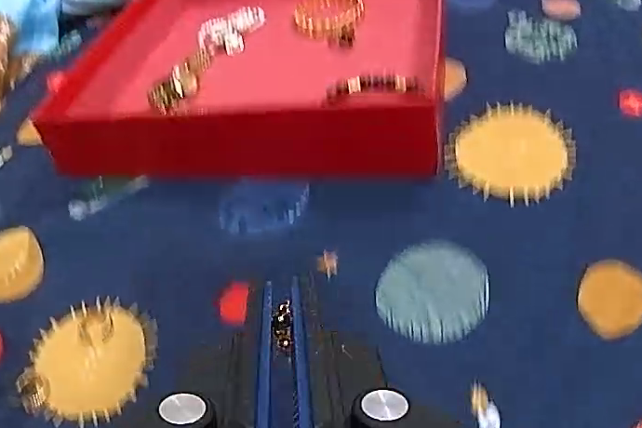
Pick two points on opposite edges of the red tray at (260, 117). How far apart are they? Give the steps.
True span ≈ 24.8 cm
Edges: (81, 55), (440, 52)
Span in pixels = √((440 - 81)² + (55 - 52)²) = 359 px
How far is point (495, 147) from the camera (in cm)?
29.2
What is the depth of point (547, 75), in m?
0.329
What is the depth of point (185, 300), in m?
0.266
